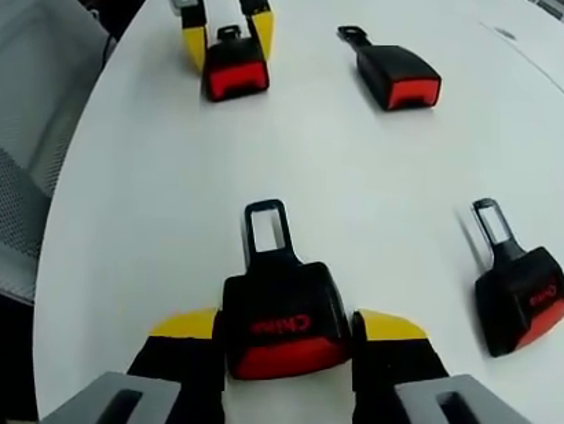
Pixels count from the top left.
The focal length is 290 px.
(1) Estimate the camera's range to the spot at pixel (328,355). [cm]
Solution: 10.2 centimeters
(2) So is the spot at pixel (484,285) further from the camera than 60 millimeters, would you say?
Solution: Yes
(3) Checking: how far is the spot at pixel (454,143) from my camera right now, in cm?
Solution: 18.1 centimeters
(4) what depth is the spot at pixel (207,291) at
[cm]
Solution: 14.0 centimeters
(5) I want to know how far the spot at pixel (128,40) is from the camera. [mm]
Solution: 337 millimeters
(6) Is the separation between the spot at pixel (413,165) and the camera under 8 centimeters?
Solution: No
